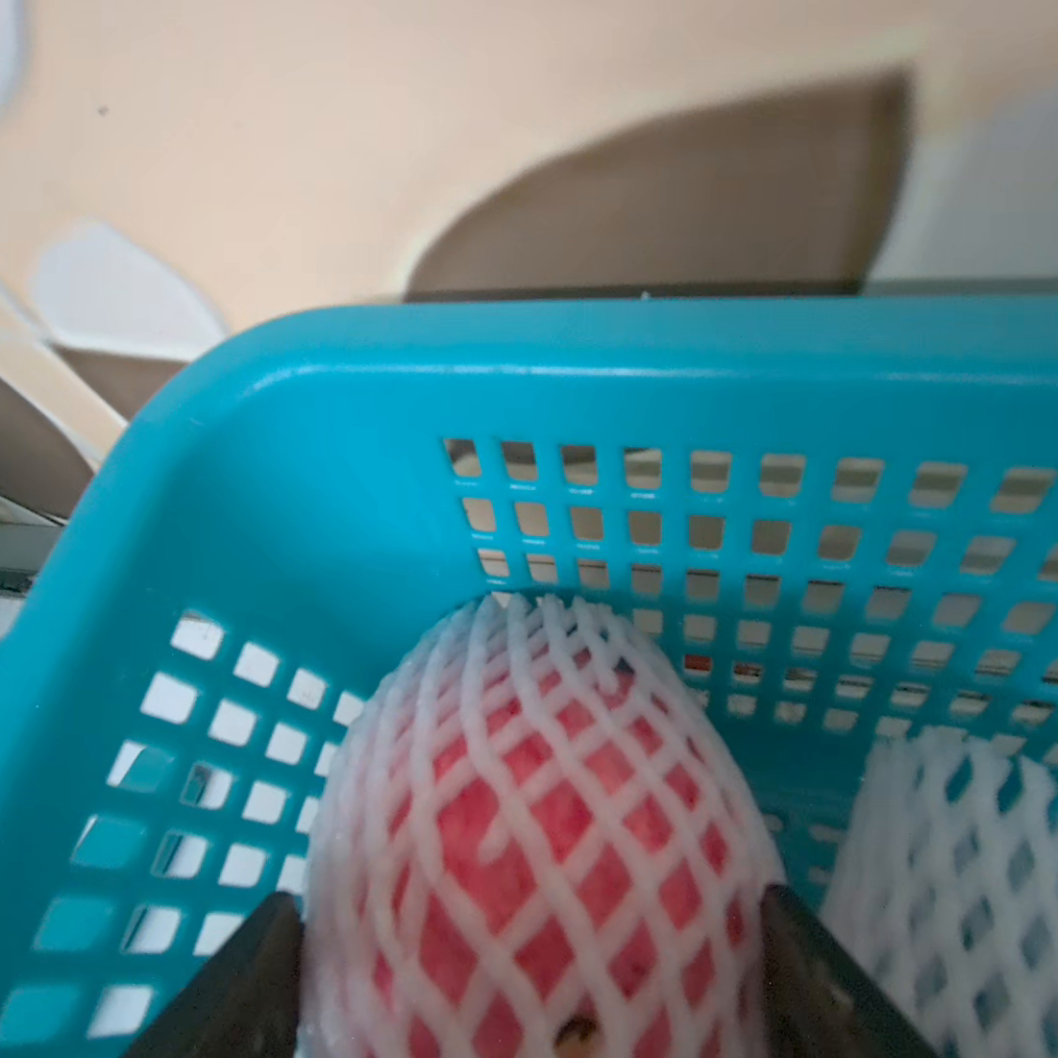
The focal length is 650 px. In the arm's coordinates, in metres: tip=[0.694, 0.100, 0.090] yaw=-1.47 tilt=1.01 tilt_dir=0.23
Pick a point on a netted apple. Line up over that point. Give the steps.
Netted apple: at (537, 795)
Spot straight below the gripper: (519, 929)
Offset right in the image ≈ 0.005 m
Offset up in the image ≈ 0.015 m
Image right, in the arm's axes = (cos(yaw), sin(yaw)) = (cos(-1.47), sin(-1.47)) = (0.101, -0.995)
Image up, in the arm's axes = (-sin(yaw), cos(yaw)) = (0.995, 0.101)
Move = offset right × image right + offset up × image up = 0.005 × (0.101, -0.995) + 0.015 × (0.995, 0.101) = (0.015, -0.003) m
Target = tip + move = (0.694, 0.100) + (0.015, -0.003) = (0.709, 0.097) m
Distance to move = √(0.015² + (-0.003)²) = 0.015 m
Lined up before the move (within 0.02 m)? 0.015 < 0.02, so yes
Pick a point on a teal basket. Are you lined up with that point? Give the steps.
Teal basket: at (576, 375)
Spot straight below the gripper: (519, 929)
Offset right in the image ≈ 0.015 m
Offset up in the image ≈ 0.064 m
Image right, in the arm's axes = (cos(yaw), sin(yaw)) = (cos(-1.47), sin(-1.47)) = (0.101, -0.995)
Image up, in the arm's axes = (-sin(yaw), cos(yaw)) = (0.995, 0.101)
Move = offset right × image right + offset up × image up = 0.015 × (0.101, -0.995) + 0.064 × (0.995, 0.101) = (0.065, -0.008) m
Target = tip + move = (0.694, 0.100) + (0.065, -0.008) = (0.759, 0.092) m
Distance to move = √(0.065² + (-0.008)²) = 0.065 m
Lined up (within 0.02 m)? 0.065 ≥ 0.02, so no
